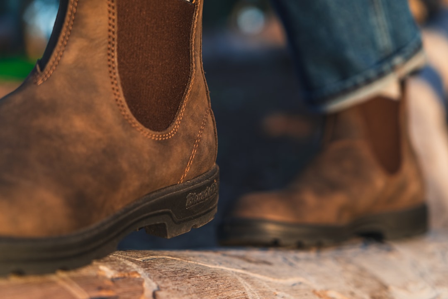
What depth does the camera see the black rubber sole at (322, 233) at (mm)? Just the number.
891
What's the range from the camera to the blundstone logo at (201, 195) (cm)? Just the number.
69.9
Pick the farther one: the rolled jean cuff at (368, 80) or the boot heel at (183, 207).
rolled jean cuff
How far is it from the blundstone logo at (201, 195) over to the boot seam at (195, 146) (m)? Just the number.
0.047
